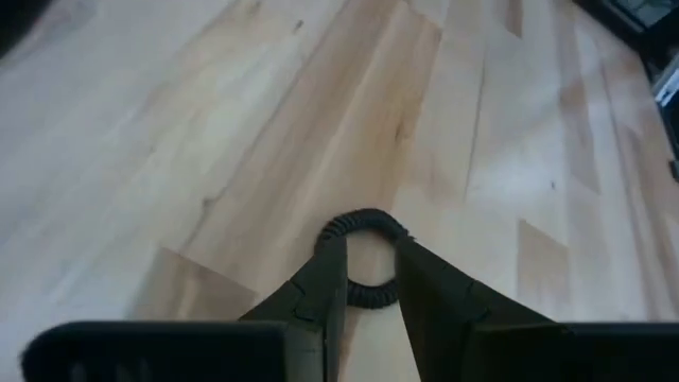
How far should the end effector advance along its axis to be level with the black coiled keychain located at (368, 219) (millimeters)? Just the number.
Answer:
53
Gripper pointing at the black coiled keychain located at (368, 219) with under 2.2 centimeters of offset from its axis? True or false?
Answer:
true
